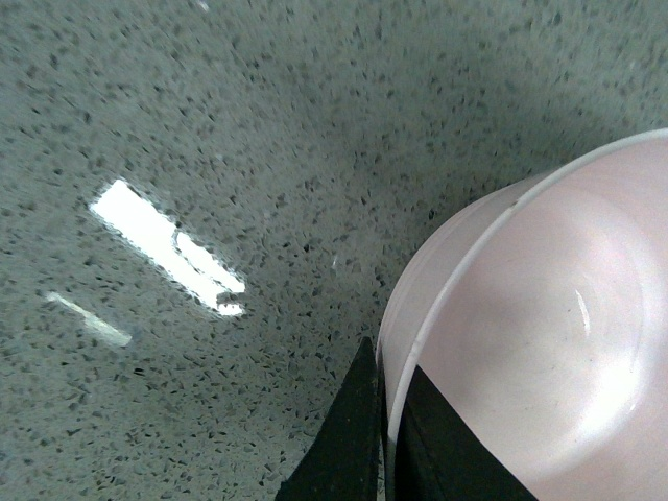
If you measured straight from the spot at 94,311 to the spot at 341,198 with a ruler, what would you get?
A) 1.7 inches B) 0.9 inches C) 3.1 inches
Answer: C) 3.1 inches
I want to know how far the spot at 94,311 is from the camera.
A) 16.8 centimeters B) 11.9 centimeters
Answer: B) 11.9 centimeters
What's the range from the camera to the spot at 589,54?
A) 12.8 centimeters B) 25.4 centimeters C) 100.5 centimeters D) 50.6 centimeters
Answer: A) 12.8 centimeters
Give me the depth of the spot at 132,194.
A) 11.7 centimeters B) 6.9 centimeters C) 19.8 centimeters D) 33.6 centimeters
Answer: A) 11.7 centimeters
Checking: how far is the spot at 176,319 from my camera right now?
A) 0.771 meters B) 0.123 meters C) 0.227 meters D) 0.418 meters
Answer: B) 0.123 meters
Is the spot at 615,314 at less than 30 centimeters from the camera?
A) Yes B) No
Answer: A) Yes
